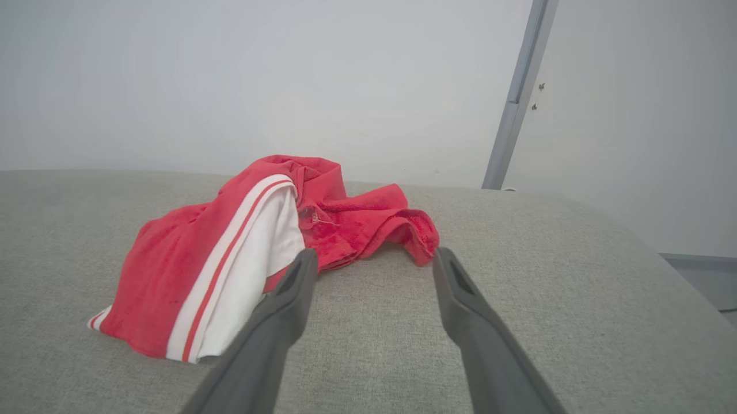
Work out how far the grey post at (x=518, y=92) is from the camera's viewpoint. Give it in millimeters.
Around 496 mm.
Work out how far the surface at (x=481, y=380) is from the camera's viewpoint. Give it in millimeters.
Around 63 mm.
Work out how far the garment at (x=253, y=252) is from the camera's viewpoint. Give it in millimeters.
Around 190 mm.
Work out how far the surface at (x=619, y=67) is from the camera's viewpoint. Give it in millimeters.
Around 480 mm.
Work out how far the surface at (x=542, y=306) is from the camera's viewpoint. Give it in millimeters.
Around 221 mm.
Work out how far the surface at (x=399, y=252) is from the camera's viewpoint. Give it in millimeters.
Around 266 mm.
